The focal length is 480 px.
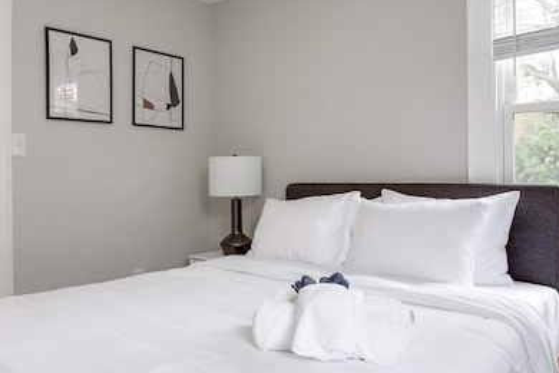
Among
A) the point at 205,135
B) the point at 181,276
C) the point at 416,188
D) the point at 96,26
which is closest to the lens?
the point at 181,276

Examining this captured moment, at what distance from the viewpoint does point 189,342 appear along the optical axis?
4.33 ft

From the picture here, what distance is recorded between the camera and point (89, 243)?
311 centimetres

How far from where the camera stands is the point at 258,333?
4.21 ft

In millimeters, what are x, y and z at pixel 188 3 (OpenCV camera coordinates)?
(-718, -1421, 3782)

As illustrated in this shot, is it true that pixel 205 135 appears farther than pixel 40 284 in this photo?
Yes

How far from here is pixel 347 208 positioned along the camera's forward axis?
2.68 meters

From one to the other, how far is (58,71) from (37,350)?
2.19m

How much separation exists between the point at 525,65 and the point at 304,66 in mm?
1339

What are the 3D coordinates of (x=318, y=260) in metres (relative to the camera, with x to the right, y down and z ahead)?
(0.20, 0.39, 2.55)

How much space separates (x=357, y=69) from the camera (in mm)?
3080

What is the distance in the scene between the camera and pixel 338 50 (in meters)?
3.17

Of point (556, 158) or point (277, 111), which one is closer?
point (556, 158)

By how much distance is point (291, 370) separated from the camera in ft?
3.71

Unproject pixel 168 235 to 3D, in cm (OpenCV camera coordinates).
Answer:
(-85, 38, 361)

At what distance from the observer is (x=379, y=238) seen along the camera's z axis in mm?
2276

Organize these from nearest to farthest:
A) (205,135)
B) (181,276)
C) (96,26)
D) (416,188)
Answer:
(181,276) → (416,188) → (96,26) → (205,135)

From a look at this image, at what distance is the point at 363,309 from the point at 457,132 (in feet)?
5.39

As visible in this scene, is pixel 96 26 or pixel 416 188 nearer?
pixel 416 188

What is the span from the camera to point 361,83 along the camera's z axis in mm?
3061

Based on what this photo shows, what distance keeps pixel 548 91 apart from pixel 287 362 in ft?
6.67

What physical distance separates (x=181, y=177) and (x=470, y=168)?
6.82 feet

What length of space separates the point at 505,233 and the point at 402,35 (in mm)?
1295
